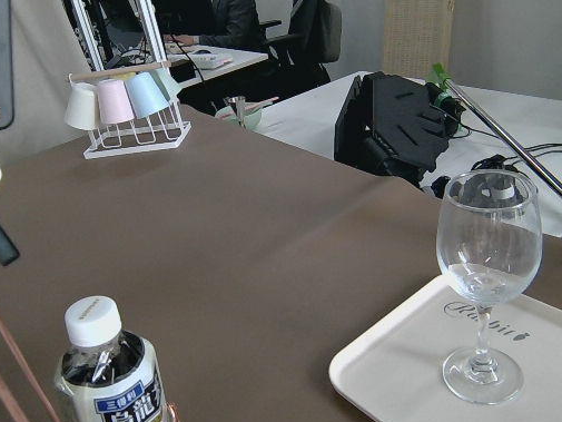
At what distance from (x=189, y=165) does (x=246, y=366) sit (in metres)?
0.588

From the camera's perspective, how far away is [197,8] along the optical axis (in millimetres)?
2082

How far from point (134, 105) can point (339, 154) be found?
18.43 inches

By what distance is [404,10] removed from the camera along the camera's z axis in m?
2.738

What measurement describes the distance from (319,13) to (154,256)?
94.26 inches

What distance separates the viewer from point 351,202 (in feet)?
2.630

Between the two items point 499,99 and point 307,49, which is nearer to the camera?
point 499,99

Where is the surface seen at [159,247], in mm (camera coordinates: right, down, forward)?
(-185, 56, 784)

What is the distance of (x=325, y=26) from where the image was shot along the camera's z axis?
287.1 cm

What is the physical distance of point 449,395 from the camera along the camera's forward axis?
46.3 centimetres

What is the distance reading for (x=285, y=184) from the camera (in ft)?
2.939

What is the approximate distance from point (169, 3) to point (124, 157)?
1.264m

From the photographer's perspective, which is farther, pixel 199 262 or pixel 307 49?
pixel 307 49

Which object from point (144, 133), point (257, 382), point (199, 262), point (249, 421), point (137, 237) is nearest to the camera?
point (249, 421)

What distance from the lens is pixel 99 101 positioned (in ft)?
3.616

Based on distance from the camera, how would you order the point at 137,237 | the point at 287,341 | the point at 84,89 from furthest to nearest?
the point at 84,89 > the point at 137,237 > the point at 287,341

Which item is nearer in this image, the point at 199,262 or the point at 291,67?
the point at 199,262

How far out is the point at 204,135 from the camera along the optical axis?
1194 mm

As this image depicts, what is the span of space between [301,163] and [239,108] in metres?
0.469

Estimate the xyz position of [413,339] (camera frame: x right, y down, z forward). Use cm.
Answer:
(13.7, 13.2, 53.0)

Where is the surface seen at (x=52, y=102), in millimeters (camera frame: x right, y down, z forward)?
(-795, -376, 1797)

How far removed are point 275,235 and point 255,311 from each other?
6.51 inches

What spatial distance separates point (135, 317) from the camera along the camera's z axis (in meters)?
0.644
